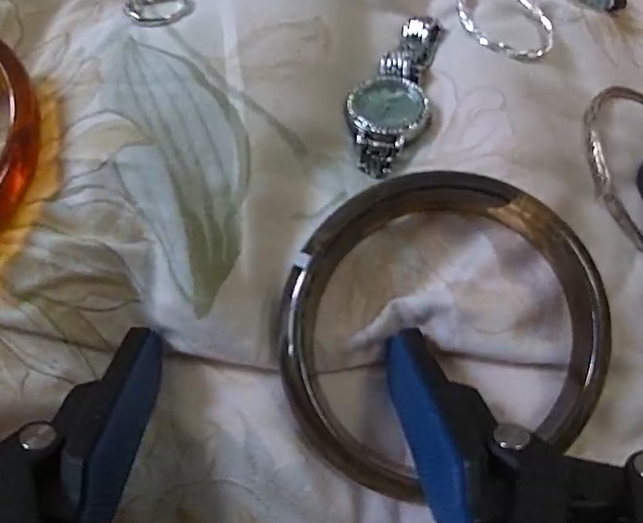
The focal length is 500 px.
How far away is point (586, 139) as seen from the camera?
144mm

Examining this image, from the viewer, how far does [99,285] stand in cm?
9.7

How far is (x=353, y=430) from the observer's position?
102 mm

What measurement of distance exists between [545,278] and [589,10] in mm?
143

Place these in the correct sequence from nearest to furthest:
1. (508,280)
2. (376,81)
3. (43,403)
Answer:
(43,403) → (508,280) → (376,81)

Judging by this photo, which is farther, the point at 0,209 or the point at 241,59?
the point at 241,59

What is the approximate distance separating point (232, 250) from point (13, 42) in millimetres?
93

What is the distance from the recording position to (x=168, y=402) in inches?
3.86

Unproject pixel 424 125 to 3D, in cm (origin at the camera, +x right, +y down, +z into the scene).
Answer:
(2.9, -3.7, 13.2)

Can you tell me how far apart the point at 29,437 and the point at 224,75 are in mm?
94

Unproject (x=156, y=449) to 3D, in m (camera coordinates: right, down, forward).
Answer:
(-0.033, 0.039, 0.094)

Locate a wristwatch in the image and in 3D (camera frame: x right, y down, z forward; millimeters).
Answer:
(390, 99), at (20, -45, 135)

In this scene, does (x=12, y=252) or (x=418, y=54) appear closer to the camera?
(x=12, y=252)

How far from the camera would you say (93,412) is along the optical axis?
7.7 cm

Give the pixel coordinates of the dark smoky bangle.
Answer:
[447, 336]

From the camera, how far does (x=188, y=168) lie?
10.3cm

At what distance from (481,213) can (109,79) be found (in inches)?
3.83

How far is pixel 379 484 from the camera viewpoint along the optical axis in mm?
95

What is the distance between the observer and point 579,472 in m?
0.074
